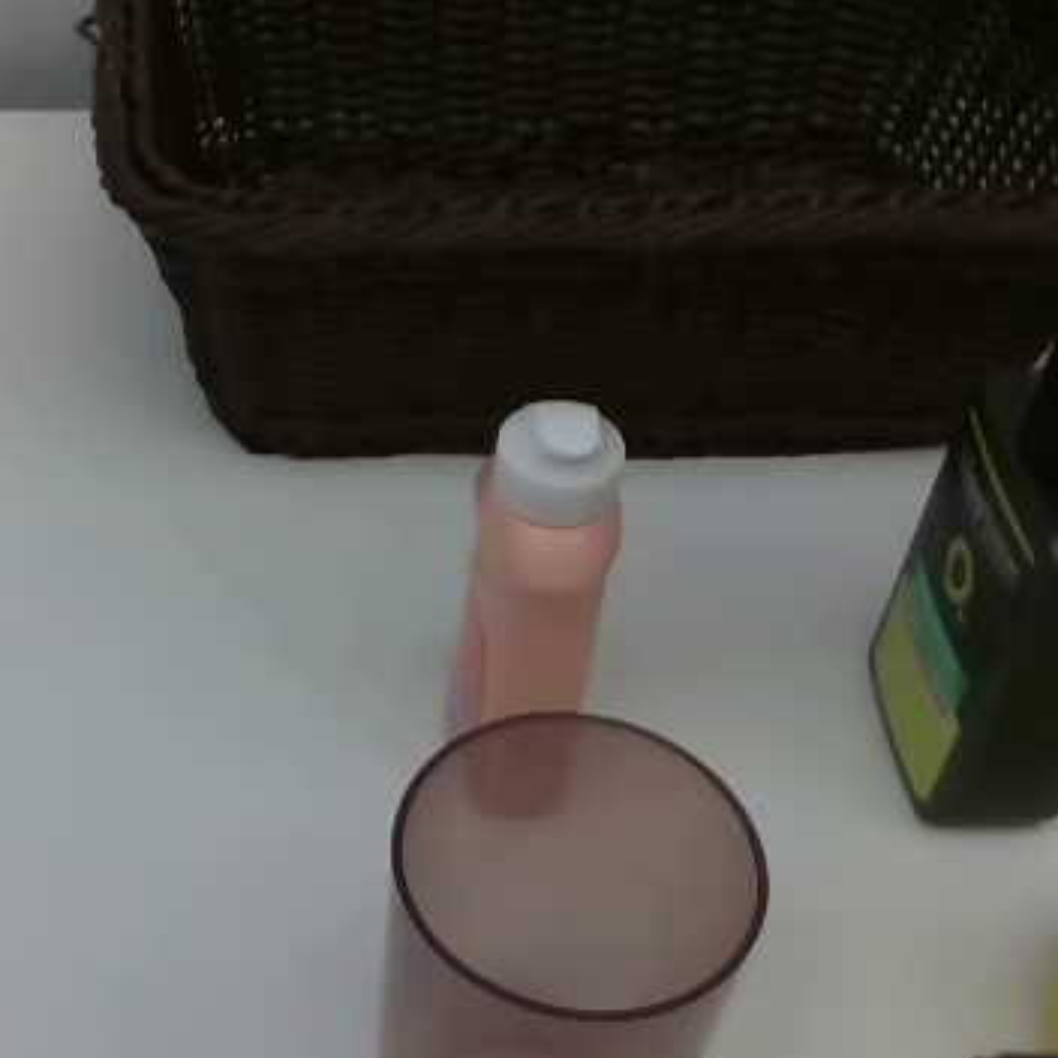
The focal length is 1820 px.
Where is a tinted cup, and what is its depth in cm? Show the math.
Location: (575, 957)
Edge pixels: (388, 953), (733, 973)
Size in the image = sqrt((733 - 388)**2 + (973 - 953)**2) = 346 px
Actual size ~ 6.5 cm
Depth = focal length * actual size / size in the image = 1820 * 6.5 / 346 = 34.2 cm
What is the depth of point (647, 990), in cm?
36.6
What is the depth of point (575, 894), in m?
0.371
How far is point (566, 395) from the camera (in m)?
0.548
